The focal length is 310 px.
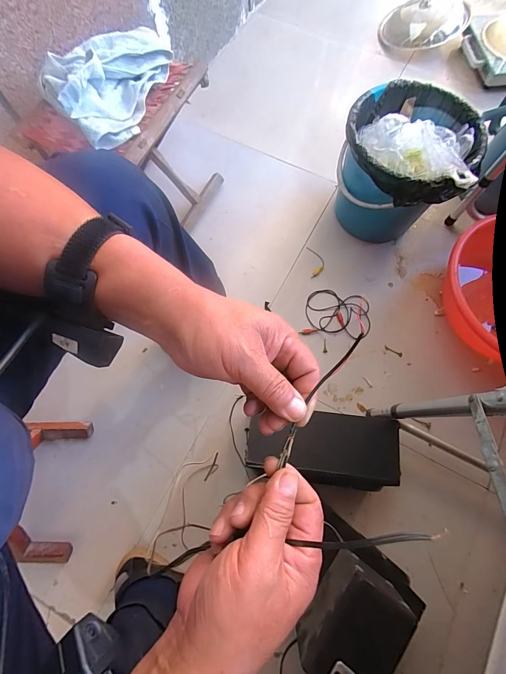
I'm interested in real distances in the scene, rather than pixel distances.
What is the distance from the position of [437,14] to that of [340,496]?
135.0 cm

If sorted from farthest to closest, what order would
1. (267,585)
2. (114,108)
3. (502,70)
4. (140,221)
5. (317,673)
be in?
(502,70)
(114,108)
(317,673)
(140,221)
(267,585)

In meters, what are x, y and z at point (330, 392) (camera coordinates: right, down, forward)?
(0.177, 0.127, 0.710)

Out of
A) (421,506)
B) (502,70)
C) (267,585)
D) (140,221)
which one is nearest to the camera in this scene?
(267,585)

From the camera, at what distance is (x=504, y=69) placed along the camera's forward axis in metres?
0.850

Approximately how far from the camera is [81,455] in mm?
678

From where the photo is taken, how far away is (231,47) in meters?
1.008

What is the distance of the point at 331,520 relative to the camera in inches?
21.63

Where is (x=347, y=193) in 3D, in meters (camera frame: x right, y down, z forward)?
(0.221, -0.335, 0.718)

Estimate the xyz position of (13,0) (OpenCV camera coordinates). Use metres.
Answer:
(-0.423, -0.595, 0.547)

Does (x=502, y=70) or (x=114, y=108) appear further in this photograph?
(x=502, y=70)

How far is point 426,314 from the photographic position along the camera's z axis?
0.757m

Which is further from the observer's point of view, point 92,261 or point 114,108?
point 114,108

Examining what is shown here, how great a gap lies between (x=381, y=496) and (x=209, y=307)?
63.7cm

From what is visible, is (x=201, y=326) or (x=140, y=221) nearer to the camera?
(x=201, y=326)

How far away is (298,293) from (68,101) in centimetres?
57.1

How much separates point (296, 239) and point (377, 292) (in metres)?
0.250

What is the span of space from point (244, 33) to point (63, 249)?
1241mm

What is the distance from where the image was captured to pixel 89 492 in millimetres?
656

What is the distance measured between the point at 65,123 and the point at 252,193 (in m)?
0.456

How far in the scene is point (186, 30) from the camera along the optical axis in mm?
881

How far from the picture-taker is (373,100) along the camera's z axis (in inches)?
25.42

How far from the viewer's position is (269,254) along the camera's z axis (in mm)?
822
